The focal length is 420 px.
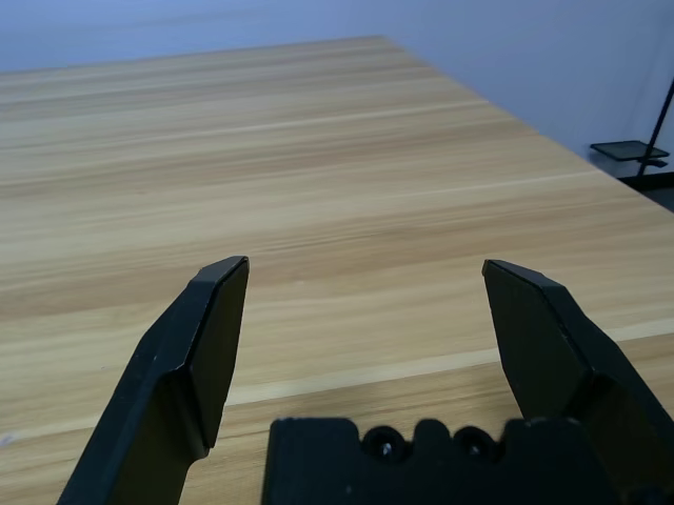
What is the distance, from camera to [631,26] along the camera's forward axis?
98.7 centimetres

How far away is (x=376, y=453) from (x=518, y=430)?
0.022 metres

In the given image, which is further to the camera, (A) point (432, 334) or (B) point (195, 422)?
(A) point (432, 334)

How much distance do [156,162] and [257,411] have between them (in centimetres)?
31.7

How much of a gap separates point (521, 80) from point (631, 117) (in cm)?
37.0

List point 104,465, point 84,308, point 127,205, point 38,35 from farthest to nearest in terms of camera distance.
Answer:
1. point 38,35
2. point 127,205
3. point 84,308
4. point 104,465

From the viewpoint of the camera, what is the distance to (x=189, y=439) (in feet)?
0.286

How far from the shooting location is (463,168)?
0.345 m

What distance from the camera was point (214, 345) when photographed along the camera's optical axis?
95 mm

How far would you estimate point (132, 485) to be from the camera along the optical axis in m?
0.064

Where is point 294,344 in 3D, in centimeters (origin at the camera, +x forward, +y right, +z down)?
(20.8, -1.8, 4.6)

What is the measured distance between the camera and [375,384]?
186mm

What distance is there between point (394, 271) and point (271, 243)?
0.087m

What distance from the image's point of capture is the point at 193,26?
2.488 ft

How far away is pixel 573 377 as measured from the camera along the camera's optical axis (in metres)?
0.082

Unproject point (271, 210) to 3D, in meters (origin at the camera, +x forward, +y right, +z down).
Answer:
(0.320, -0.046, -0.032)

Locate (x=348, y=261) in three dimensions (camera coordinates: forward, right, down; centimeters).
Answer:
(25.6, 1.0, 0.6)

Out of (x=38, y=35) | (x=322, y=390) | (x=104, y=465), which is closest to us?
(x=104, y=465)

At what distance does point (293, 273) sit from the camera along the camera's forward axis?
9.93 inches

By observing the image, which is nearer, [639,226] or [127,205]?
[639,226]

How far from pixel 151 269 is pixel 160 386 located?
0.212m

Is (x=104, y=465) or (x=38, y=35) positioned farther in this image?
(x=38, y=35)

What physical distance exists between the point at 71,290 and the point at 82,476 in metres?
0.237
